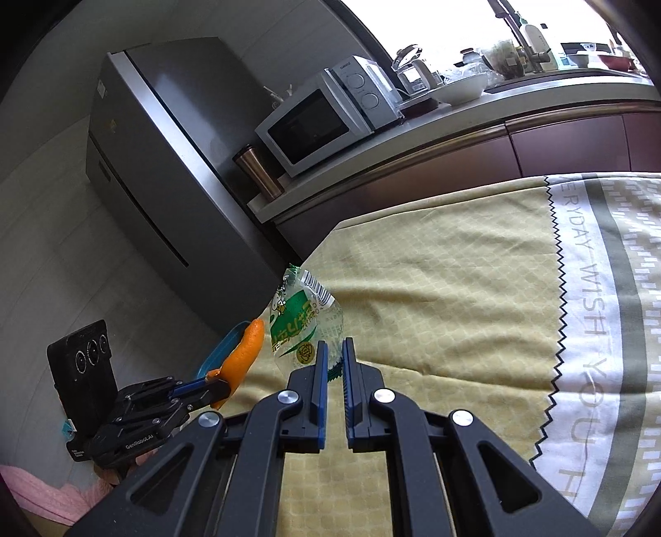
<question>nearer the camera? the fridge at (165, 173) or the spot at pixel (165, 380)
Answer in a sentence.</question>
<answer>Checking the fridge at (165, 173) against the spot at pixel (165, 380), the one with less depth is the spot at pixel (165, 380).</answer>
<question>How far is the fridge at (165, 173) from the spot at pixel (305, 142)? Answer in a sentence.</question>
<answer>Between the fridge at (165, 173) and the spot at pixel (305, 142), the distance is 50.0 cm.</answer>
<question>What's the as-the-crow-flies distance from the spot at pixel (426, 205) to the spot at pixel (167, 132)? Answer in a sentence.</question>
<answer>The distance separating the spot at pixel (426, 205) and the spot at pixel (167, 132) is roughly 79.8 cm.</answer>
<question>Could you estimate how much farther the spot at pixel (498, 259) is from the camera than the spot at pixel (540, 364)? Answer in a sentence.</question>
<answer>The front-to-back separation from the spot at pixel (540, 364) back to the spot at pixel (498, 259) is 8.2 cm.</answer>
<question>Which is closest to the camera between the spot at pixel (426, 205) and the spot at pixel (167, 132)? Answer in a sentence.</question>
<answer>For the spot at pixel (426, 205) versus the spot at pixel (167, 132), closer to the camera is the spot at pixel (426, 205).</answer>
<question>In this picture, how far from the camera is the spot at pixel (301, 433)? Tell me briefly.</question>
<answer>The spot at pixel (301, 433) sits 6.7 cm from the camera.</answer>
